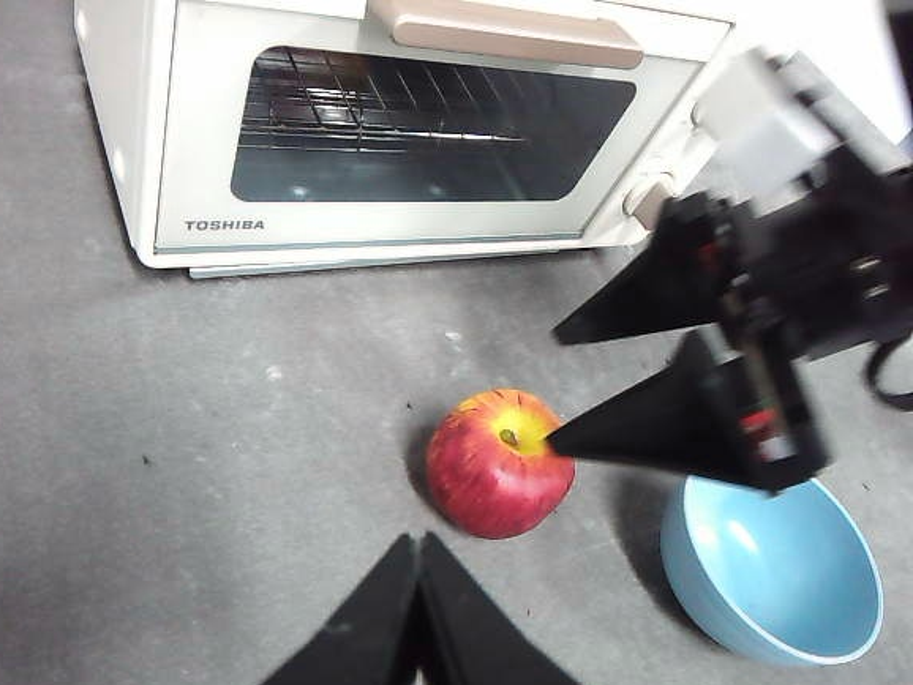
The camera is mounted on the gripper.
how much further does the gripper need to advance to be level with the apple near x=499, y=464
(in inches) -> Something like 7.8 inches.
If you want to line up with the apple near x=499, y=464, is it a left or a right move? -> Right, judging by the image.
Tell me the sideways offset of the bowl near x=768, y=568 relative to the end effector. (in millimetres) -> For the bowl near x=768, y=568: 203 millimetres right.
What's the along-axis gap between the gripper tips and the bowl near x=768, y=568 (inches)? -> 9.9 inches ahead.
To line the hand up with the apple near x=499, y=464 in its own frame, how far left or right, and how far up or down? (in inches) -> It's 1.5 inches right and 3.3 inches down.
